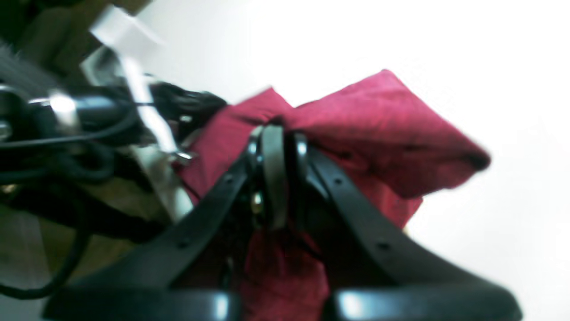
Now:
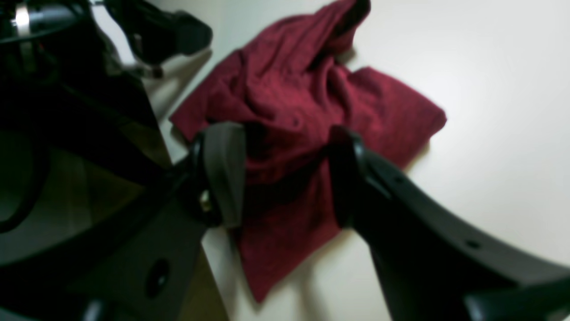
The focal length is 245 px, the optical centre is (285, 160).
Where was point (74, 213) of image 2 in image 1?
[30, 276]
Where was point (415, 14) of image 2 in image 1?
[342, 69]
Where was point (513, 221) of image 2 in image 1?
[421, 207]
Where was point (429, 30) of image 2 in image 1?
[352, 80]
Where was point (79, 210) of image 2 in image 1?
[36, 272]
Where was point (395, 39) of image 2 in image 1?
[330, 88]
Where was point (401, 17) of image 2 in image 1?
[333, 72]
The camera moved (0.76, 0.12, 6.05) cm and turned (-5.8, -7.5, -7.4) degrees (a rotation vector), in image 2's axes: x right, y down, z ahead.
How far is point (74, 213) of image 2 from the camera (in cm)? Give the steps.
Same point in image 1: (30, 276)
Lens distortion: too large to triangulate
Depth by eye ≈ 137.4 cm
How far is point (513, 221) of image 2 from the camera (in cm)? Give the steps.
Same point in image 1: (421, 207)
Lens distortion: small
Without the rotation = (421, 207) rotated by (5.8, 7.5, 7.4) degrees = (457, 205)
Shift in x = 457 − 513 = -56 px
Pixels from centre = 457 − 285 = 172 px
Depth = (focal length × move right − pixels from centre × move ahead) ÷ shift = (245 × 0.76 − 172 × 6.05) ÷ (-56) = (186.2 − 1040.6) ÷ (-56) = -854.4 ÷ (-56) = 15.3 cm
